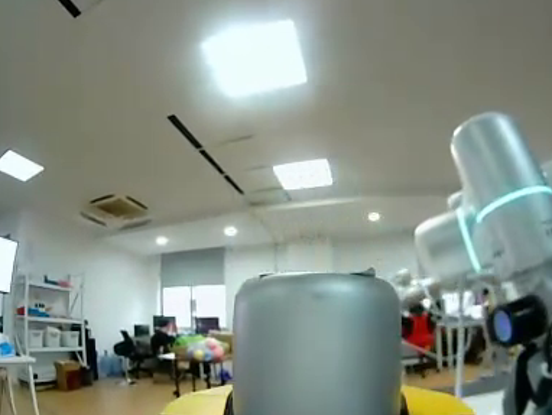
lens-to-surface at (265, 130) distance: 2.8 m
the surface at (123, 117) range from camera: 2.4 m
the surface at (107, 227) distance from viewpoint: 4.7 m
